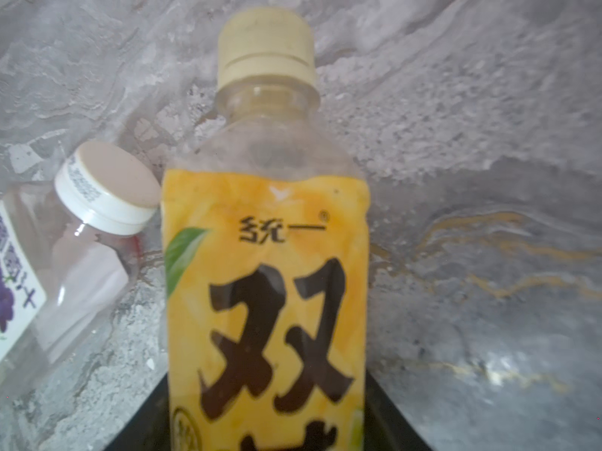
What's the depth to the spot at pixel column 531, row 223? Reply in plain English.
Measured from the camera, the spot at pixel column 531, row 223 is 9.7 cm away.
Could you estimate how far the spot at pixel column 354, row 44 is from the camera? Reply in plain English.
From the lens, the spot at pixel column 354, row 44 is about 10.6 cm away.
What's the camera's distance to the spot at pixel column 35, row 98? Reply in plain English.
The camera sees the spot at pixel column 35, row 98 at a depth of 14.6 cm.
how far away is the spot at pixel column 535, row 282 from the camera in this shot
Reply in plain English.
The spot at pixel column 535, row 282 is at a depth of 9.7 cm.
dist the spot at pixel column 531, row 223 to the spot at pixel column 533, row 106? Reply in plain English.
Going straight from the spot at pixel column 531, row 223 to the spot at pixel column 533, row 106 covers 3.7 cm.
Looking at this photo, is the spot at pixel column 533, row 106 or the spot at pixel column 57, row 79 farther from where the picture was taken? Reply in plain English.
Ranking the spot at pixel column 533, row 106 and the spot at pixel column 57, row 79 by depth, the farther comes out as the spot at pixel column 57, row 79.
